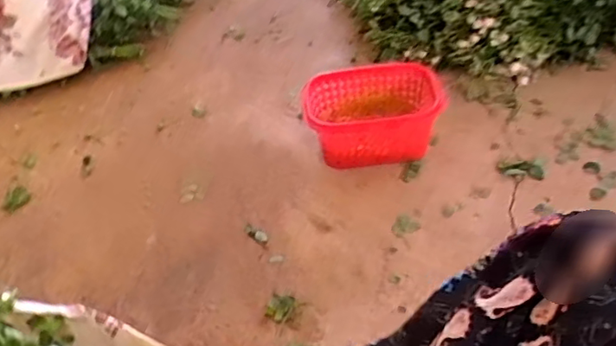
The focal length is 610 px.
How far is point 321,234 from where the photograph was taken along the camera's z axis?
3.527ft

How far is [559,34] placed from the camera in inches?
52.53

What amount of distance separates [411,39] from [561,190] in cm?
49.0

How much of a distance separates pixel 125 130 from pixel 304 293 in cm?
62.4

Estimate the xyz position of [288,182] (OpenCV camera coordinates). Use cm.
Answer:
(-3.7, 1.9, 116.3)

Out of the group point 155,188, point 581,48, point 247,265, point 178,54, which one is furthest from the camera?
point 178,54

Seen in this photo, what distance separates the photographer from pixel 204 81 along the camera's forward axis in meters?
1.441

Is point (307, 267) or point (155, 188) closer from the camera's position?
point (307, 267)

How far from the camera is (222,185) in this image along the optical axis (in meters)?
1.184

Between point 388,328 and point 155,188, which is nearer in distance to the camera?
point 388,328

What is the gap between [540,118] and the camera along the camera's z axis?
123.3cm

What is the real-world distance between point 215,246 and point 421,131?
1.405ft

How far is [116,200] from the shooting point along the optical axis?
45.86 inches

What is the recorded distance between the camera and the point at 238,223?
1.102 meters

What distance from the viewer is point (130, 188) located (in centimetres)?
118.4

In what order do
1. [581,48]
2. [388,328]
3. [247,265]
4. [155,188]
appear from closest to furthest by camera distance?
1. [388,328]
2. [247,265]
3. [155,188]
4. [581,48]

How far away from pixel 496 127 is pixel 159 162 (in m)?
0.683

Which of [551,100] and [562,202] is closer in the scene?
[562,202]

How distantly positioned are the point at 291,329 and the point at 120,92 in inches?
31.02

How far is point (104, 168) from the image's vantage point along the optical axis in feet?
4.083

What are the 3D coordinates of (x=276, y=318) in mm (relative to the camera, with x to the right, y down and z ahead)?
(-50, 229, 959)

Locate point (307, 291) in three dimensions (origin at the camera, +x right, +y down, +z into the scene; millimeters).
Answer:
(-1, 194, 993)

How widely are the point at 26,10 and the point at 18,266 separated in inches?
26.04
